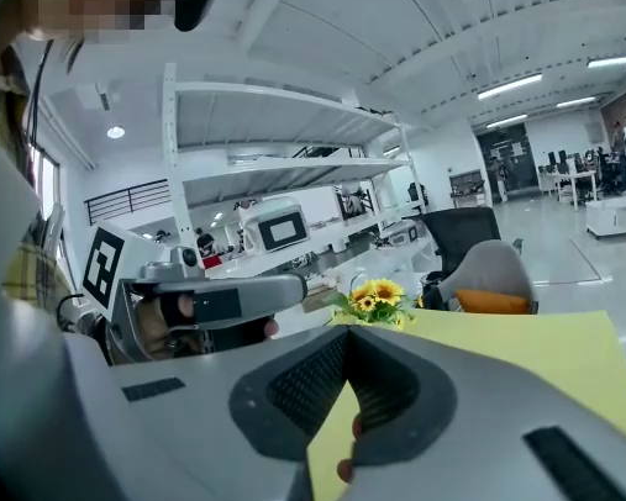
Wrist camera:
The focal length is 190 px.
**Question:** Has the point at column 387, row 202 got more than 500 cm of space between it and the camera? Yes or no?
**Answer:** No.

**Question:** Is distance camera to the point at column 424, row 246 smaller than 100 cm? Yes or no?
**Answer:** No.

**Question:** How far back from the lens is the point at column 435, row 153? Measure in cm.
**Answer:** The camera is 396.0 cm from the point at column 435, row 153.

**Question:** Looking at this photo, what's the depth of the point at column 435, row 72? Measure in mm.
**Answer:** It's about 1741 mm away.

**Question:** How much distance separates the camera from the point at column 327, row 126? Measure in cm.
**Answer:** 139.5 cm, roughly.

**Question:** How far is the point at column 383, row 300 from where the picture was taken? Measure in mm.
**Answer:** Maybe 401 mm.

